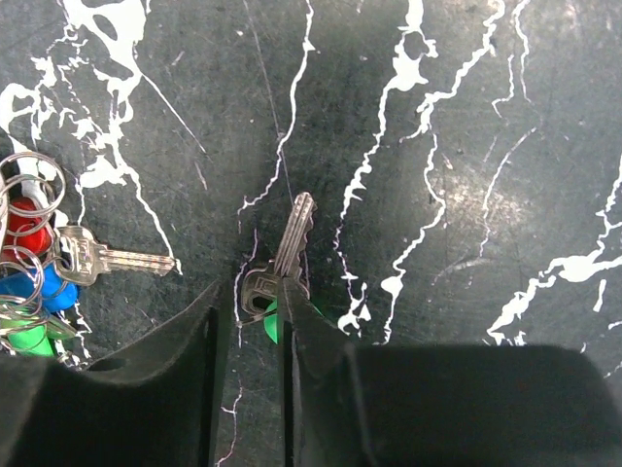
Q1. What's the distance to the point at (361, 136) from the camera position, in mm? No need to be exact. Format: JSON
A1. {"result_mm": 131}

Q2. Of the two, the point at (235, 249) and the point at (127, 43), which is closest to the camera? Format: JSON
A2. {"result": "point at (127, 43)"}

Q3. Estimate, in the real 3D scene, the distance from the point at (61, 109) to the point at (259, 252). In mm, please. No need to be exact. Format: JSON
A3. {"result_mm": 86}

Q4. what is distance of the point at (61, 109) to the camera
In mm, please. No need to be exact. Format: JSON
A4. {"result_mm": 141}

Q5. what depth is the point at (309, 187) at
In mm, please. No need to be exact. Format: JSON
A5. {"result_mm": 140}

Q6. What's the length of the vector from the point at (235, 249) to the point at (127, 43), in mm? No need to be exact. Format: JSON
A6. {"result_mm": 77}

